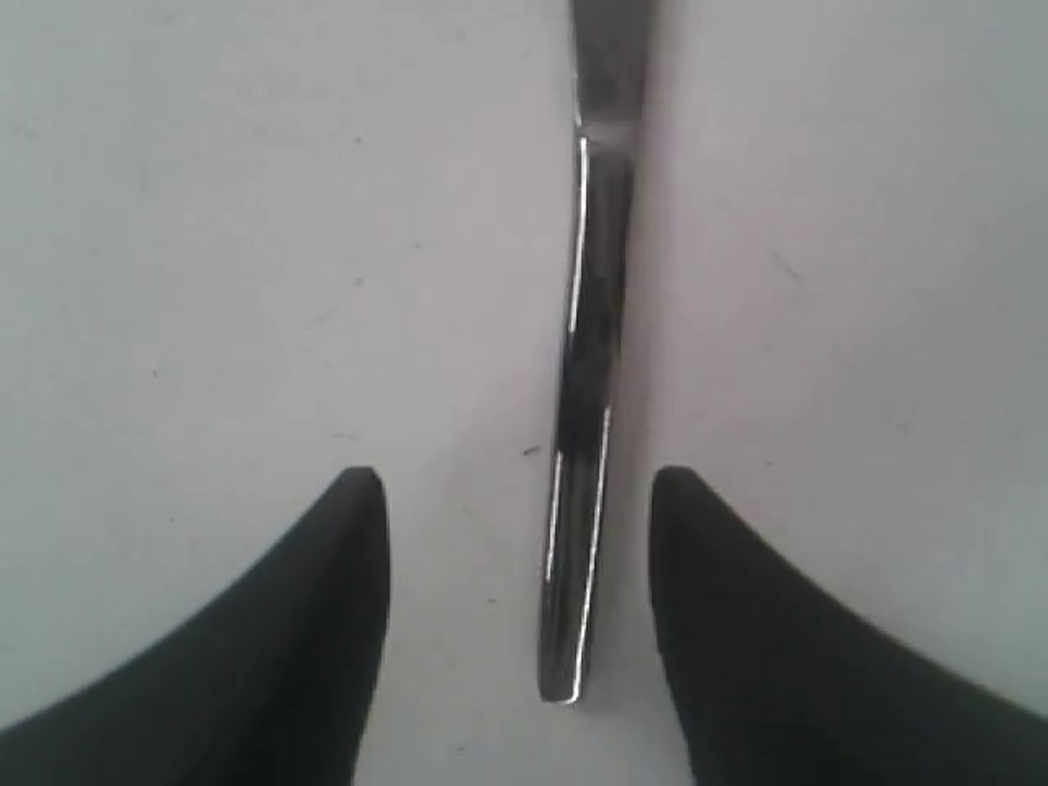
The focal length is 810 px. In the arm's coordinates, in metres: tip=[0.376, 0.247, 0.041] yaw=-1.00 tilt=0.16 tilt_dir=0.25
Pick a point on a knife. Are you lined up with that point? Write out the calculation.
Knife: pixel (609, 28)
Going straight down, the gripper lands at: (507, 479)
Error right in the picture ≈ 0.016 m
Error up in the picture ≈ 0.085 m
Picture right, in the arm's axes = (cos(yaw), sin(yaw)) = (cos(-1.00), sin(-1.00)) = (0.540, -0.841)
Picture up, in the arm's axes = (-sin(yaw), cos(yaw)) = (0.841, 0.540)
Move = error right · picture right + error up · picture up = 0.016 · (0.540, -0.841) + 0.085 · (0.841, 0.540) = (0.080, 0.032) m
New position = tip + move = (0.376, 0.247) + (0.080, 0.032) = (0.456, 0.279) m
Length of the move = √(0.080² + 0.032²) = 0.086 m
Lined up (within 0.02 m)? 0.086 ≥ 0.02, so no
